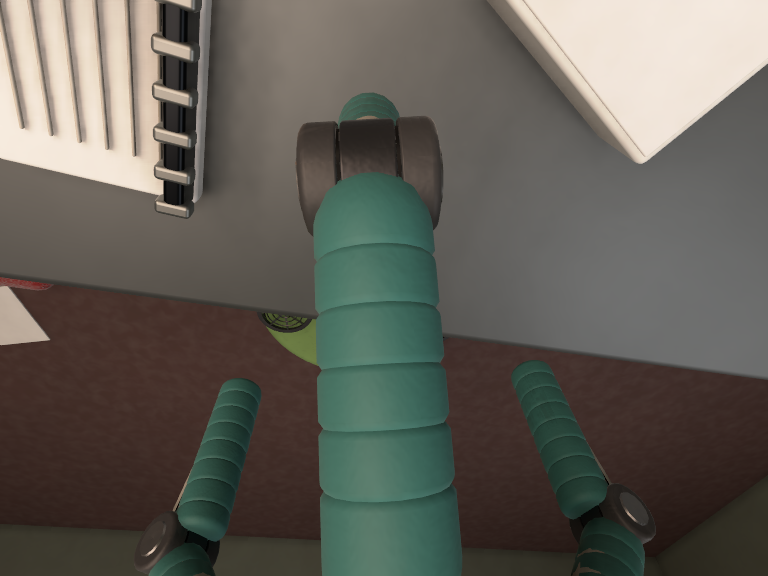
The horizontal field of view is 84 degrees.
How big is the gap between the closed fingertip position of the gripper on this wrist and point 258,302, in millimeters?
284

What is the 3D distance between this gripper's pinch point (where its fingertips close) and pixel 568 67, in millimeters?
189

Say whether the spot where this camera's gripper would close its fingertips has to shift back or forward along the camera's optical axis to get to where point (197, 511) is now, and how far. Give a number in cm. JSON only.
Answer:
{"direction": "back", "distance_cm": 2.3}

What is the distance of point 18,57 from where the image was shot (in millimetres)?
252

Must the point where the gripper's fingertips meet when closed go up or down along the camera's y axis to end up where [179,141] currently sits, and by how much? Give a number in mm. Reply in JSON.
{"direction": "up", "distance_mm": 97}

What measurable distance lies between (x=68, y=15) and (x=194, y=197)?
0.390 feet

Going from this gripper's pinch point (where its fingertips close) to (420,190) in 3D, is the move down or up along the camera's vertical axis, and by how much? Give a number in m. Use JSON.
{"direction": "up", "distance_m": 0.019}

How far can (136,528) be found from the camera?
216.2 centimetres

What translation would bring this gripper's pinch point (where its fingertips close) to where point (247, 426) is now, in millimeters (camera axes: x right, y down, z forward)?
(-42, 35, 1)

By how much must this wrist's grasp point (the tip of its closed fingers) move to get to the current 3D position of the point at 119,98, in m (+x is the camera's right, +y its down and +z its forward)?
(-0.165, -0.127, 0.135)

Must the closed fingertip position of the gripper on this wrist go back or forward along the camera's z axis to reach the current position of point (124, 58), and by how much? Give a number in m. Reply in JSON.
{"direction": "forward", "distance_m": 0.122}

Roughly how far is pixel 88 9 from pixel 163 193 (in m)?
0.10

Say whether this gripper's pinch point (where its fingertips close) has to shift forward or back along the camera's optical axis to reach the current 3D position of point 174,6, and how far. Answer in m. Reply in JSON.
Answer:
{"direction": "forward", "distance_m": 0.086}

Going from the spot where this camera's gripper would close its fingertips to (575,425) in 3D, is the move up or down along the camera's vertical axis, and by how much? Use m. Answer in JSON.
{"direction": "down", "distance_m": 0.032}

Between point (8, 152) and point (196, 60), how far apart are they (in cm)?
15.8

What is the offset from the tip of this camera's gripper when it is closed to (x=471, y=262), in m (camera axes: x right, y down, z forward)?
(0.077, -0.031, 0.243)

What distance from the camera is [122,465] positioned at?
182.5 centimetres

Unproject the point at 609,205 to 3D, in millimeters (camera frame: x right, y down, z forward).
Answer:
(183, -67, 348)

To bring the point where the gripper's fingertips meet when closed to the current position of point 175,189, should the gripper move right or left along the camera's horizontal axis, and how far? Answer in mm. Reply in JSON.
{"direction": "left", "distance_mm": 134}

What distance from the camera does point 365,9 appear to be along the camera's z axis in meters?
0.26
